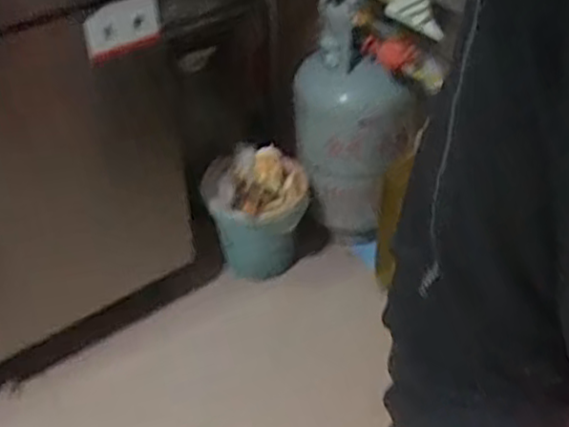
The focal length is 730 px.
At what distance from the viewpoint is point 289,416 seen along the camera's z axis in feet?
5.246

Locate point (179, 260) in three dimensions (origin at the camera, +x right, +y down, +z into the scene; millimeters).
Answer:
(-251, 112, 1747)

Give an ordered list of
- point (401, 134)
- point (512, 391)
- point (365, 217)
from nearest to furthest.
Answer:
point (512, 391)
point (401, 134)
point (365, 217)

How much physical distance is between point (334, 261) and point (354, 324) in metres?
0.214

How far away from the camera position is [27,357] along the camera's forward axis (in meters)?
1.599

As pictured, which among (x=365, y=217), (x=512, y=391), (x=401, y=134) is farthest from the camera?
(x=365, y=217)

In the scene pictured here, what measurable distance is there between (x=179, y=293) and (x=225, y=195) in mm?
275

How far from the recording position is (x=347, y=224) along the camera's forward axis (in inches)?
75.20

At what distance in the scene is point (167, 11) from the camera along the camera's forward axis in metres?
1.552

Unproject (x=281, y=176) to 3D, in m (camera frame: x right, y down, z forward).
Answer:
(-0.008, -0.089, 1.747)

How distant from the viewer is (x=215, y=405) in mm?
1603

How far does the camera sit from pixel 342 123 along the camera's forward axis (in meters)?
1.658

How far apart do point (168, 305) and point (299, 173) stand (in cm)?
45.5

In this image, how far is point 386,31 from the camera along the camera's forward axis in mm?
1596

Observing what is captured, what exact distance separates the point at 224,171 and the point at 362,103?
1.236ft

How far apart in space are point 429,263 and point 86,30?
1012 millimetres

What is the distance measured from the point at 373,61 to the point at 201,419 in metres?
0.867

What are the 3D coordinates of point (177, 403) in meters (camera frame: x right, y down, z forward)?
(-0.234, 0.415, 1.589)

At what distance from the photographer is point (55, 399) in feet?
5.101

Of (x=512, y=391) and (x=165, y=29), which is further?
(x=165, y=29)

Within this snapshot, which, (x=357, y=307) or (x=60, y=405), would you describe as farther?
(x=357, y=307)

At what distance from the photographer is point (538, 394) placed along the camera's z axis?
0.336 metres

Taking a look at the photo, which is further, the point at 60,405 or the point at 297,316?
the point at 297,316
